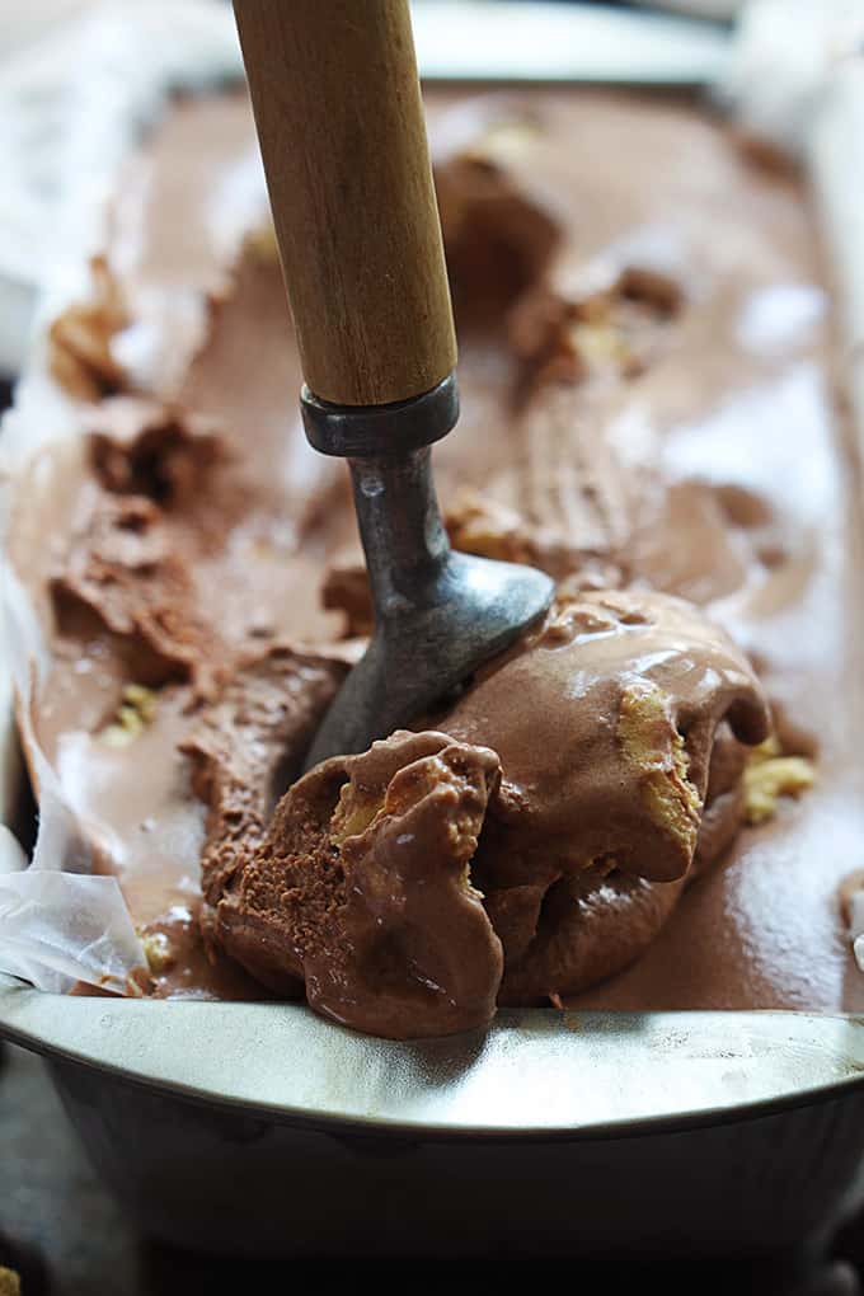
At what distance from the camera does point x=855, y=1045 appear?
27.0 cm
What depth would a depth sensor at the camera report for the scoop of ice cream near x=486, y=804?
26.3 cm
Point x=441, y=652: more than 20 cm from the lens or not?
Yes
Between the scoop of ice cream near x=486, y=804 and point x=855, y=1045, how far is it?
6.1 cm
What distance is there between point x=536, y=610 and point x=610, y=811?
4.0 cm
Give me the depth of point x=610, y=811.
26.6 cm
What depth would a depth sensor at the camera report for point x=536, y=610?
29.3 cm
